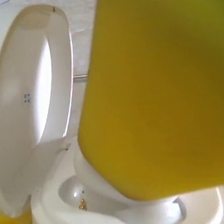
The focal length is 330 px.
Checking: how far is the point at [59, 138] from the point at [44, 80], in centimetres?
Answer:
About 1.7 centimetres
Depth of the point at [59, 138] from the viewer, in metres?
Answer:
About 0.094 metres
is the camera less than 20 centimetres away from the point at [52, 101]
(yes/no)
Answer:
Yes
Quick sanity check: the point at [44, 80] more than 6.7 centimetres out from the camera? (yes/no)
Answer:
Yes
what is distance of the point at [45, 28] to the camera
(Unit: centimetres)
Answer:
About 8.1 centimetres
